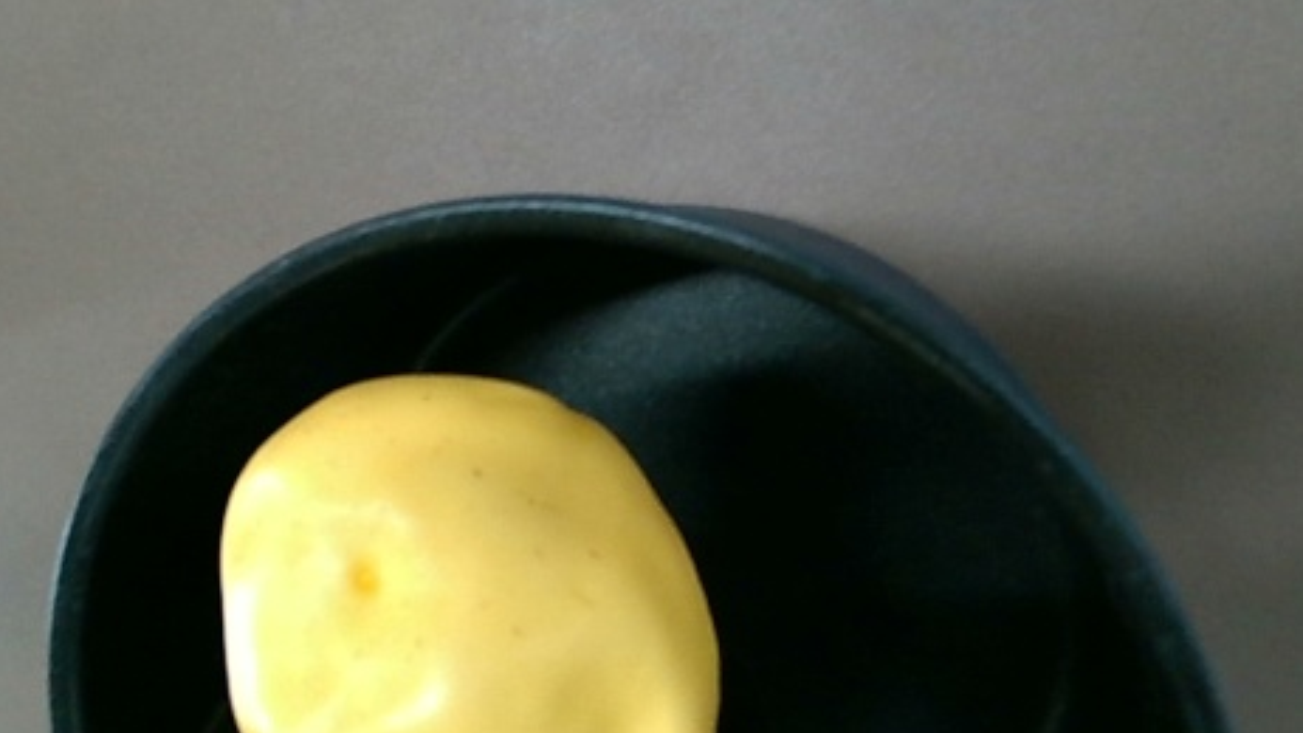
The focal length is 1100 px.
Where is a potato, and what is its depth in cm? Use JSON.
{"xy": [469, 675], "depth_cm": 11.5}
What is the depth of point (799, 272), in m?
0.123
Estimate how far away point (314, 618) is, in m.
0.117
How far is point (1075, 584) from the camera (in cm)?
19.6
